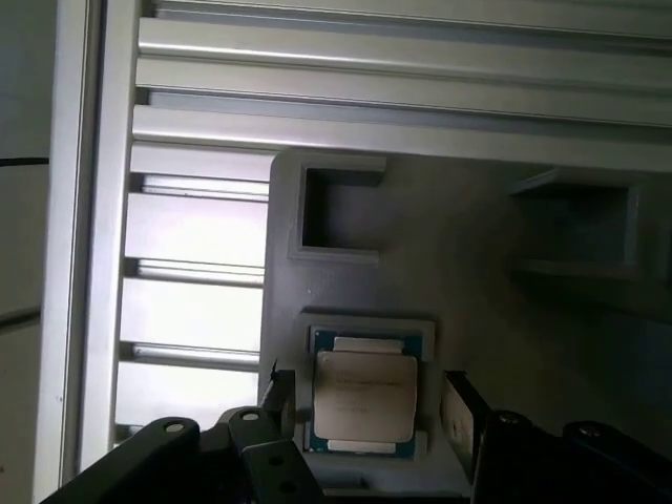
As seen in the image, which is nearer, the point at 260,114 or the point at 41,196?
the point at 260,114

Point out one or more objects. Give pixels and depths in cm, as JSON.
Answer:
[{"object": "cpu", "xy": [364, 397], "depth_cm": 17.2}, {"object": "grey fixture plate", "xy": [473, 264], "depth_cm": 18.6}]

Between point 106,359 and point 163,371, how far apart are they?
0.03 meters

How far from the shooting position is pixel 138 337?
194mm

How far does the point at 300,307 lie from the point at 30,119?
1.26 metres

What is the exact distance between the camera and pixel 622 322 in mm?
186

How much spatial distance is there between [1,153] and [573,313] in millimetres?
1373

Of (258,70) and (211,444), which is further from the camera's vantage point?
(258,70)

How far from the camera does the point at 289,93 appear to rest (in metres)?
0.19

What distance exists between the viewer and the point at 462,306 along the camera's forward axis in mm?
187

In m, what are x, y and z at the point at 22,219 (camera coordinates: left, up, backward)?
(0.812, 0.096, -1.059)

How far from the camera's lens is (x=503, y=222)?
0.19 metres

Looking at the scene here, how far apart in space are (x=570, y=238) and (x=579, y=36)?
9.4cm

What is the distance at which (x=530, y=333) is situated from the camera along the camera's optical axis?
0.613ft

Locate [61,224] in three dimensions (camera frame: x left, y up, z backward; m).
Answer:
(0.128, 0.015, -0.190)

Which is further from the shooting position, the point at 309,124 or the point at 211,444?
the point at 309,124

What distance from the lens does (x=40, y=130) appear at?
1086 mm

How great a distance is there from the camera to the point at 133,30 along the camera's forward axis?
18.8cm
